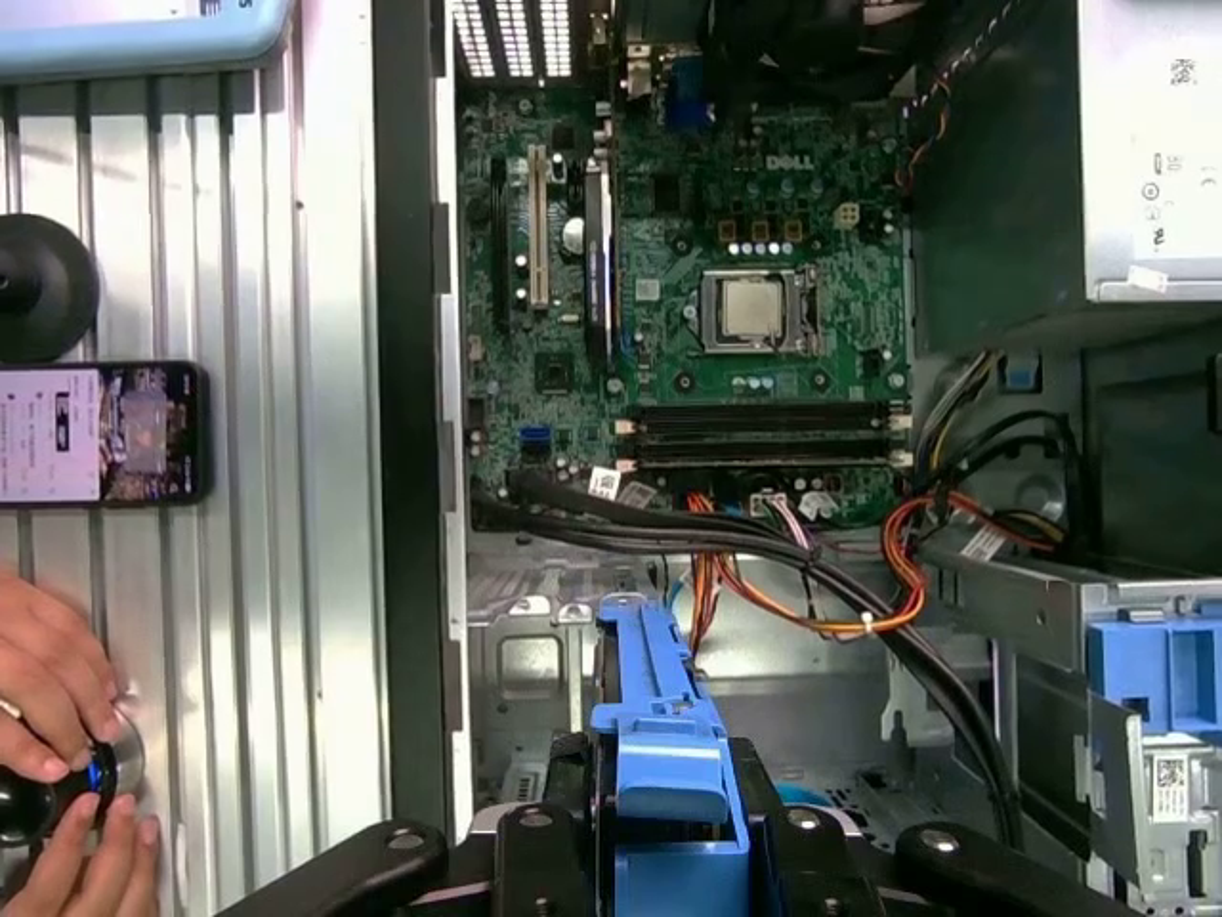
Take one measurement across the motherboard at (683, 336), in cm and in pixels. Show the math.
Real span ≈ 20.9 cm
Edge pixels: (683, 104), (683, 491)
Span in pixels = 491 - 104 = 387 px
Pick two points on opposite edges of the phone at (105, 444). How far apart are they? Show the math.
Real span ≈ 7.7 cm
Edge pixels: (105, 363), (105, 505)
Span in pixels = 505 - 363 = 142 px
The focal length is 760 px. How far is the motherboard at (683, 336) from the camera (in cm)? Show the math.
Distance from the camera = focal length × real span / span in pixels = 760 × 20.9 / 387 = 41.0 cm
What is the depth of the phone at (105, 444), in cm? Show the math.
Distance from the camera = focal length × real span / span in pixels = 760 × 7.7 / 142 = 41.2 cm
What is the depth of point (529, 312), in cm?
41.1
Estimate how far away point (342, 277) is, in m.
0.429
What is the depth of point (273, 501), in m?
0.426
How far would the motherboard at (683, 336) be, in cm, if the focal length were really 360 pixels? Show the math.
Distance from the camera = focal length × real span / span in pixels = 360 × 20.9 / 387 = 19.4 cm
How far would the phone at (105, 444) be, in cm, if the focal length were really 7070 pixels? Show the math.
Distance from the camera = focal length × real span / span in pixels = 7070 × 7.7 / 142 = 383.4 cm
